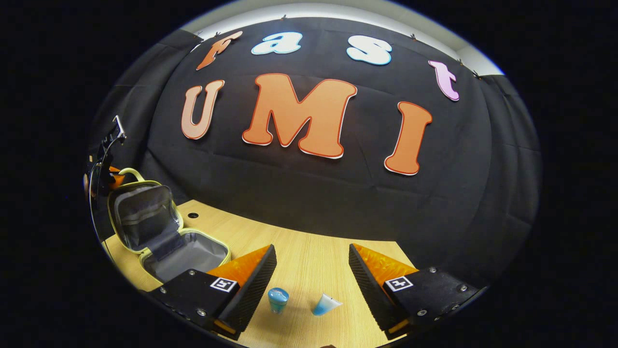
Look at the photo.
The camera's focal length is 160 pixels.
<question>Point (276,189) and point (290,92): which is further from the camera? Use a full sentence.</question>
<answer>Of point (276,189) and point (290,92), the more remote from the camera is point (276,189).</answer>
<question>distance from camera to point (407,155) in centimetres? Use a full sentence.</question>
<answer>The camera is separated from point (407,155) by 47.1 cm.</answer>
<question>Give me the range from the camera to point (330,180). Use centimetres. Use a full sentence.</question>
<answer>Point (330,180) is at a depth of 52.8 cm.</answer>
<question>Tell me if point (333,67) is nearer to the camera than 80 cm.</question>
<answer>Yes.</answer>
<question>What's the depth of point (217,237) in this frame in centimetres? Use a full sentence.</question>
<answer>From the viewpoint of this photo, point (217,237) is 45.8 cm away.</answer>
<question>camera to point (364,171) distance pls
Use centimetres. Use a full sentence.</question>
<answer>Point (364,171) lies at roughly 50.6 cm from the camera.</answer>
